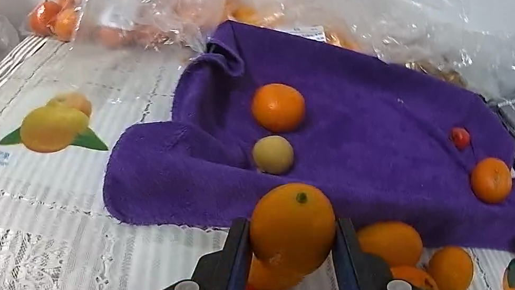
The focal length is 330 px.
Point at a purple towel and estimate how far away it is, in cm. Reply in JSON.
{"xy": [370, 142], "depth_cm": 27.4}
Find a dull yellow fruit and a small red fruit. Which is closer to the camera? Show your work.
Dull yellow fruit: pixel (271, 153), depth ≈ 20.3 cm
Small red fruit: pixel (461, 139), depth ≈ 30.1 cm
Depths: 20.3 < 30.1
Closer to the camera: dull yellow fruit
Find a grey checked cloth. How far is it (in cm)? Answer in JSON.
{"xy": [514, 108], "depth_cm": 38.5}
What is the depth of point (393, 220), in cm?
18.3
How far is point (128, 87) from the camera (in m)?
0.243
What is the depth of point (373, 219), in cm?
18.1
